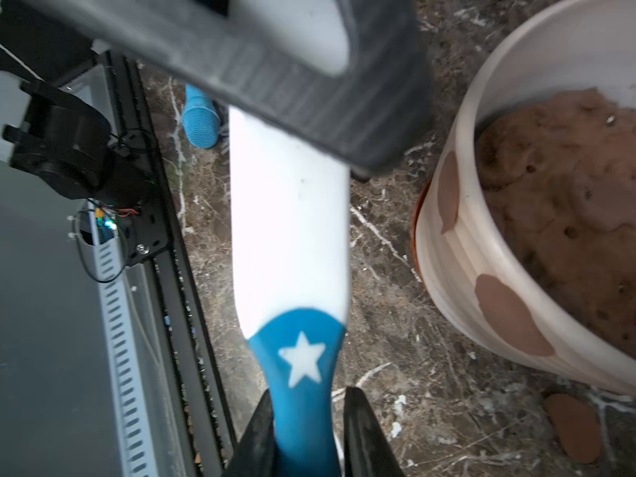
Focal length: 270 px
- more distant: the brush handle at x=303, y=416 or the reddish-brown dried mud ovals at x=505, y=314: reddish-brown dried mud ovals
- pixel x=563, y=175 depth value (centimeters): 18.9
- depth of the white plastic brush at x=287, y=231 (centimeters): 6.8
